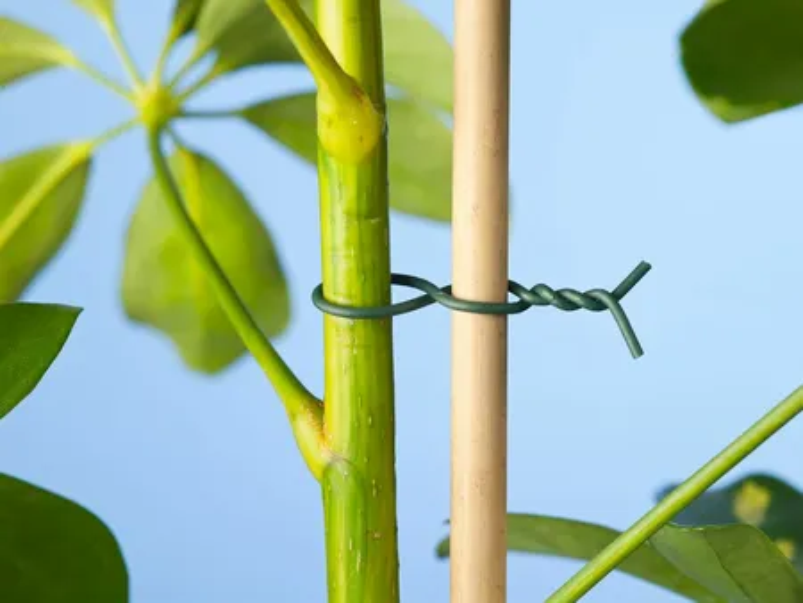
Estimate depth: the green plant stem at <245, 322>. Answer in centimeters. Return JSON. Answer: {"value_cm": 32.7}
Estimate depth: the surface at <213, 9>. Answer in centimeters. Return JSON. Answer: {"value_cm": 46.3}
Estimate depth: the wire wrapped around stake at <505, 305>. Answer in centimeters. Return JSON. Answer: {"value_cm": 30.4}
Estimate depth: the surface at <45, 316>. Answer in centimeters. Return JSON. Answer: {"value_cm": 32.3}
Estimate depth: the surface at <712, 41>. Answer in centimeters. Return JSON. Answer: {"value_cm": 41.3}
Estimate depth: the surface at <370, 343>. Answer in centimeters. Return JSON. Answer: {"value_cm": 30.8}
